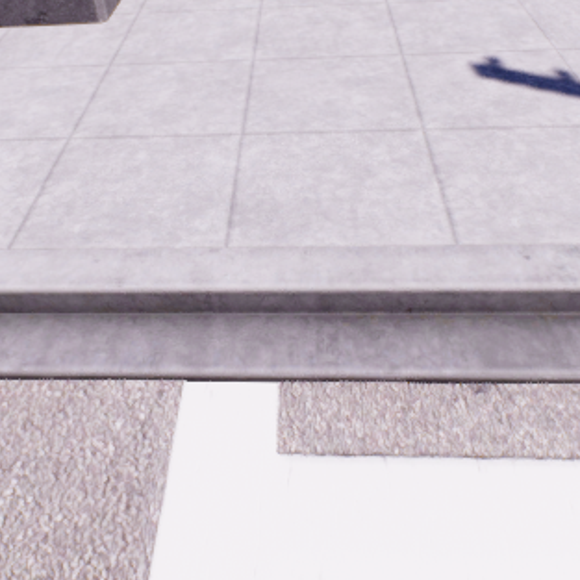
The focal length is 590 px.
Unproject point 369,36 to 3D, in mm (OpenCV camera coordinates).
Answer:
(783, -2497, 5478)

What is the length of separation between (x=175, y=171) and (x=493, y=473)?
8.80 feet

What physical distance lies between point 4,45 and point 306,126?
11.7ft

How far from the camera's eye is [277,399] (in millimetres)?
3248

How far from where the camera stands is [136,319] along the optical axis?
3.52 metres

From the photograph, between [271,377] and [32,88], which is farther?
[32,88]

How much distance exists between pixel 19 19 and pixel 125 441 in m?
5.09

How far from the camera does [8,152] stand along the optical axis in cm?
437

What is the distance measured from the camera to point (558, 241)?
140 inches

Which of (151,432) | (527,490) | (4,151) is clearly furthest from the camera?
(4,151)

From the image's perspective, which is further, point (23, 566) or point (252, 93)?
point (252, 93)

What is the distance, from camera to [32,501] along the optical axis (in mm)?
2939

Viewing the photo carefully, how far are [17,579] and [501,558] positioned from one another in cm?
202

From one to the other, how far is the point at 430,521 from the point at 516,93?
133 inches

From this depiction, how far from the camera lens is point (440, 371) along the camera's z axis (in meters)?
3.25

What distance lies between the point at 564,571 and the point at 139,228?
275 centimetres

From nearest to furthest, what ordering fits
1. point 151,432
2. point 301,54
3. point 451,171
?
point 151,432 < point 451,171 < point 301,54

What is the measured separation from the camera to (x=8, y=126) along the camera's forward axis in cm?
462

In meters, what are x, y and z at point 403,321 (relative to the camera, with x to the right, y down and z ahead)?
(0.63, 0.14, 3.46)

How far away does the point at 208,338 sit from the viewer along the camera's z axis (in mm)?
3422

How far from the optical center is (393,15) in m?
5.77

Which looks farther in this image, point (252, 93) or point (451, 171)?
point (252, 93)

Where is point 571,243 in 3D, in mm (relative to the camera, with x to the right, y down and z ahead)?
(1635, -302, 3544)
